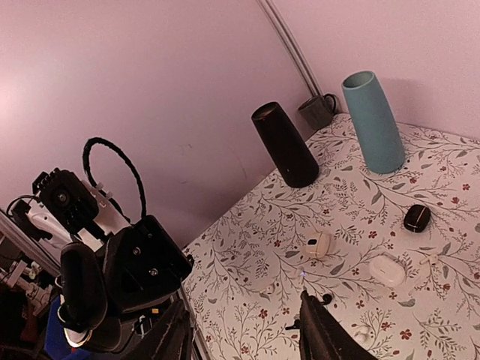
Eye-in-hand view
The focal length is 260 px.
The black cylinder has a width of 8.3 centimetres.
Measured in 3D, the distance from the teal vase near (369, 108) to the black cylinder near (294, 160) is 22.4 centimetres.
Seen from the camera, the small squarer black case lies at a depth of 36.5 centimetres.
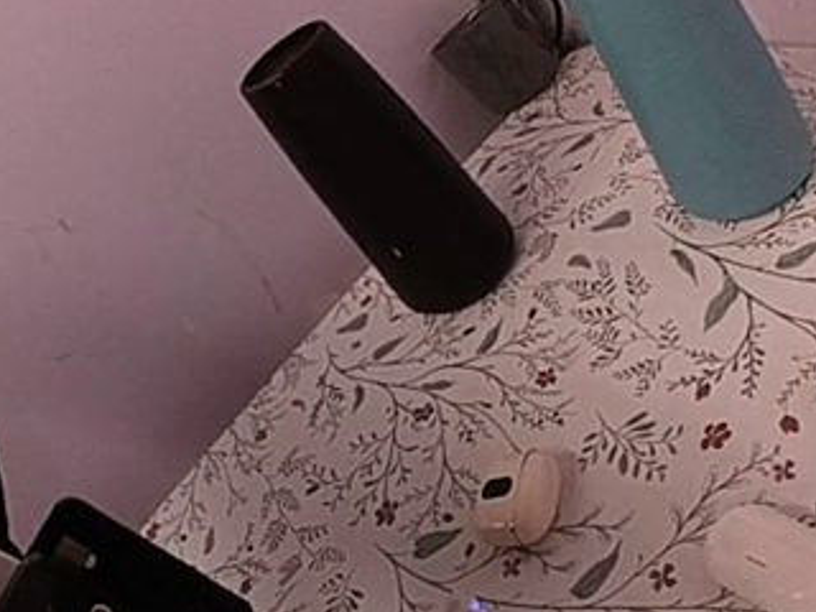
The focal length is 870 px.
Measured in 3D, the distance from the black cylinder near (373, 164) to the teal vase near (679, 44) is 21.0 centimetres.
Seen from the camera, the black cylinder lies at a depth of 53.7 centimetres.
